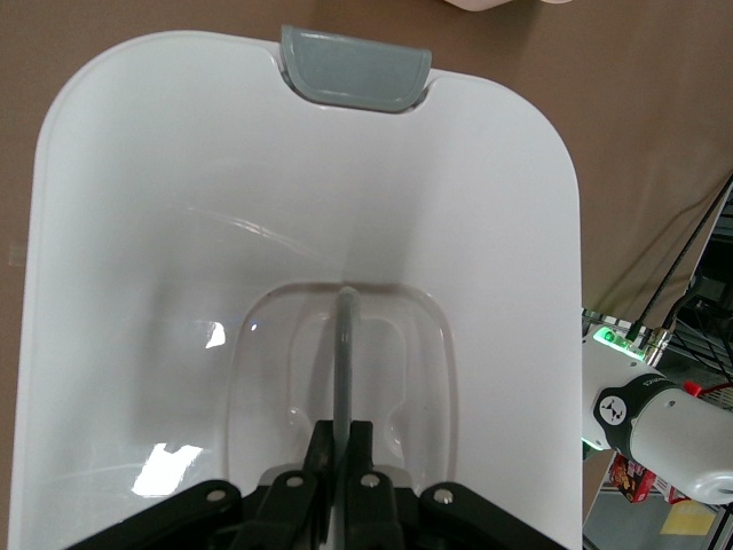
[request] From the spot at (84, 429), how far is the grey clip located at (356, 69)?
[reply] 6.6 in
[request] Give me the depth of the grey clip located at (356, 69).
[reply] 6.6 in
[request] Depth estimate for the spot at (125, 186), please.
[reply] 6.4 in
[request] What distance separates the spot at (356, 461) from the camera?
[reply] 5.1 in
[request] Has the spot at (251, 495) got more than 2 in of space between it and the camera? Yes or no?
[reply] yes
[request] Looking at this photo, is the spot at (652, 329) or the spot at (471, 94) farther from where the picture was taken?
[reply] the spot at (652, 329)
[request] Under 8 in from the camera, the spot at (84, 429)? Yes or no?
[reply] yes
